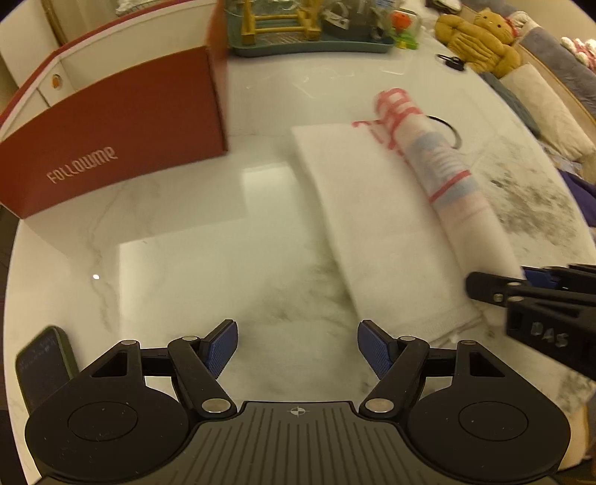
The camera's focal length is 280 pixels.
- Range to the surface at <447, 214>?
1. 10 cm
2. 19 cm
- 2.
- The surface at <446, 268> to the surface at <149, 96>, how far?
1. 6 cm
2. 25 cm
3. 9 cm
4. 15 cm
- 2.
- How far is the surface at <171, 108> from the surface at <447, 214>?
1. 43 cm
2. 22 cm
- 2.
